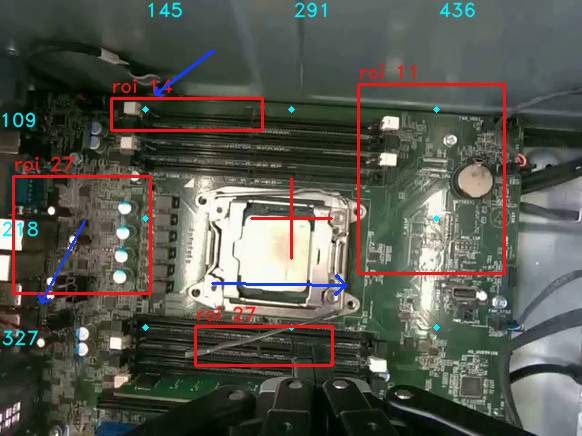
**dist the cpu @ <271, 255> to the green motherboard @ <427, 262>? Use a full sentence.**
A string stretched from the cpu @ <271, 255> to the green motherboard @ <427, 262> would measure 95 millimeters.

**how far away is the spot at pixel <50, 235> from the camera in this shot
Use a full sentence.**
Along the camera's viewing axis, the spot at pixel <50, 235> is 223 millimeters out.

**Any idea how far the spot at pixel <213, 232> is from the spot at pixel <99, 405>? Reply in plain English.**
Straight-line distance, the spot at pixel <213, 232> to the spot at pixel <99, 405>: 125 millimeters.

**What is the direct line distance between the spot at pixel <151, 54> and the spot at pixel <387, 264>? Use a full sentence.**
A straight line from the spot at pixel <151, 54> to the spot at pixel <387, 264> would be 175 millimeters long.

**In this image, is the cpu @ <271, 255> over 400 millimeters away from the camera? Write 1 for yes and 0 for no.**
0

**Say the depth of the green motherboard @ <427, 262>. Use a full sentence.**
From the look of it, the green motherboard @ <427, 262> is 219 millimeters from the camera.

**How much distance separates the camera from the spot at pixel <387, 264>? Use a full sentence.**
The spot at pixel <387, 264> is at a depth of 220 millimeters.

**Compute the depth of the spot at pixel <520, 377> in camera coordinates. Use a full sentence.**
The spot at pixel <520, 377> lies at roughly 219 millimeters from the camera.

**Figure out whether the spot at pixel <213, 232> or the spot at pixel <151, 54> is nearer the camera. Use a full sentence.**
Between the spot at pixel <151, 54> and the spot at pixel <213, 232>, the one closer to the camera is the spot at pixel <151, 54>.

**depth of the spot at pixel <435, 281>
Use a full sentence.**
Along the camera's viewing axis, the spot at pixel <435, 281> is 219 millimeters out.

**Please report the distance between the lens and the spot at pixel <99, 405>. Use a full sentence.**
The photo places the spot at pixel <99, 405> at a depth of 214 millimeters.

